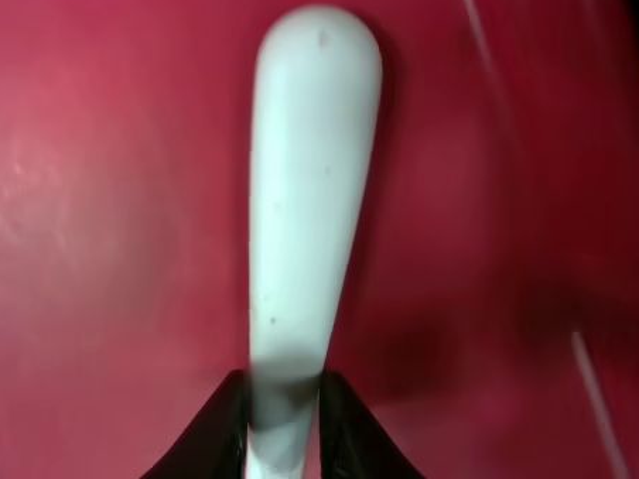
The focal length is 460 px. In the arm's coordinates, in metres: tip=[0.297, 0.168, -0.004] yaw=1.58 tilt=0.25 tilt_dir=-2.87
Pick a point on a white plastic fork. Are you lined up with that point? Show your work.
White plastic fork: pixel (310, 182)
Spot straight below the gripper: (283, 391)
Offset right in the image ≈ 0.004 m
Offset up in the image ≈ 0.044 m
Image right, in the arm's axes = (cos(yaw), sin(yaw)) = (cos(1.58), sin(1.58)) = (-0.009, 1.000)
Image up, in the arm's axes = (-sin(yaw), cos(yaw)) = (-1.000, -0.009)
Move = offset right × image right + offset up × image up = 0.004 × (-0.009, 1.000) + 0.044 × (-1.000, -0.009) = (-0.044, 0.004) m
New position = tip + move = (0.297, 0.168) + (-0.044, 0.004) = (0.253, 0.172) m
Length of the move = √((-0.044)² + 0.004²) = 0.044 m
Lined up (within 0.02 m)? 0.044 ≥ 0.02, so no
